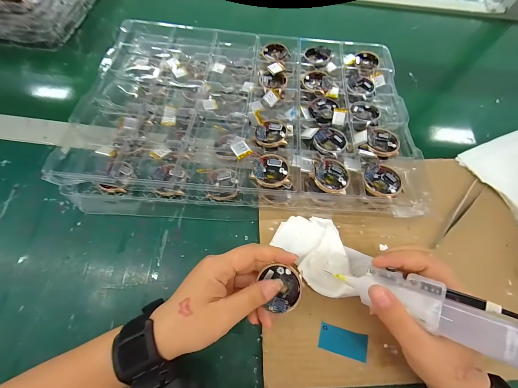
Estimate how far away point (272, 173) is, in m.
0.264
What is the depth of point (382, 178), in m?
0.258
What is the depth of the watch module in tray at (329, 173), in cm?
26.4
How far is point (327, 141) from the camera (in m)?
0.289
